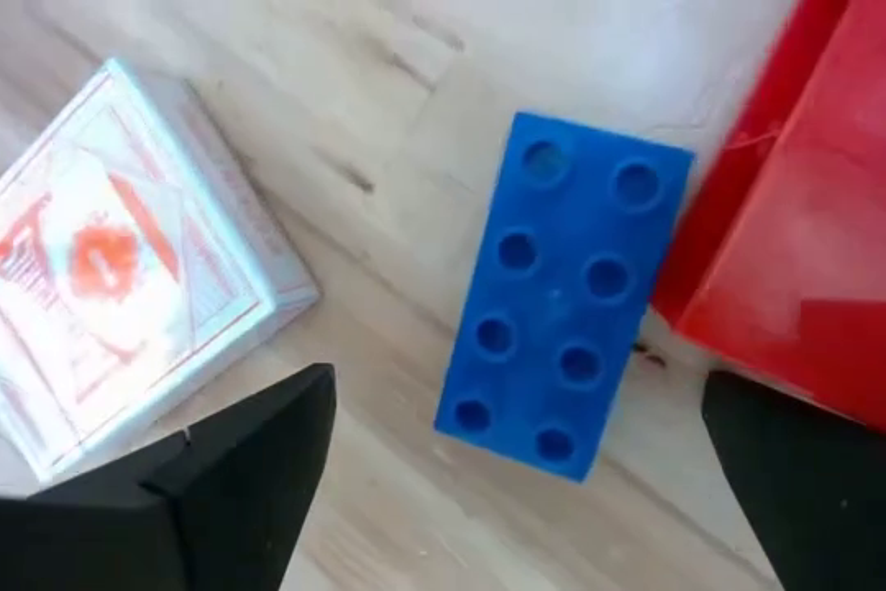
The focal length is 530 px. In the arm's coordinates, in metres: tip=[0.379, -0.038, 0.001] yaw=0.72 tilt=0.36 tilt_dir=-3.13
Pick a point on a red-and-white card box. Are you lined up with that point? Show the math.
Red-and-white card box: pixel (104, 281)
Going straight down, the gripper lands at: (524, 388)
Error right in the image ≈ -0.098 m
Error up in the image ≈ 0.020 m
Image right, in the arm's axes = (cos(yaw), sin(yaw)) = (cos(0.72), sin(0.72)) = (0.752, 0.659)
Image up, in the arm's axes = (-sin(yaw), cos(yaw)) = (-0.659, 0.752)
Move = error right * image right + error up * image up = -0.098 * (0.752, 0.659) + 0.020 * (-0.659, 0.752) = (-0.087, -0.050) m
Target = tip + move = (0.379, -0.038) + (-0.087, -0.050) = (0.292, -0.088) m
Length of the move = sqrt((-0.087)^2 + (-0.050)^2) = 0.100 m
Lined up (within 0.02 m)? 0.100 >= 0.02, so no
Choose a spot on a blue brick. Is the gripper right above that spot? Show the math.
Blue brick: pixel (568, 296)
Going straight down, the gripper lands at: (524, 388)
Error right in the image ≈ 0.010 m
Error up in the image ≈ 0.020 m
Image right, in the arm's axes = (cos(yaw), sin(yaw)) = (cos(0.72), sin(0.72)) = (0.752, 0.659)
Image up, in the arm's axes = (-sin(yaw), cos(yaw)) = (-0.659, 0.752)
Move = error right * image right + error up * image up = 0.010 * (0.752, 0.659) + 0.020 * (-0.659, 0.752) = (-0.006, 0.022) m
Target = tip + move = (0.379, -0.038) + (-0.006, 0.022) = (0.373, -0.016) m
Length of the move = sqrt((-0.006)^2 + 0.022^2) = 0.023 m
Lined up (within 0.02 m)? 0.023 >= 0.02, so no
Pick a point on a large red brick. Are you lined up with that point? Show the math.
Large red brick: pixel (867, 230)
Going straight down, the gripper lands at: (524, 388)
Error right in the image ≈ 0.051 m
Error up in the image ≈ 0.032 m
Image right, in the arm's axes = (cos(yaw), sin(yaw)) = (cos(0.72), sin(0.72)) = (0.752, 0.659)
Image up, in the arm's axes = (-sin(yaw), cos(yaw)) = (-0.659, 0.752)
Move = error right * image right + error up * image up = 0.051 * (0.752, 0.659) + 0.032 * (-0.659, 0.752) = (0.017, 0.058) m
Target = tip + move = (0.379, -0.038) + (0.017, 0.058) = (0.396, 0.020) m
Length of the move = sqrt(0.017^2 + 0.058^2) = 0.060 m
Lined up (within 0.02 m)? 0.060 >= 0.02, so no
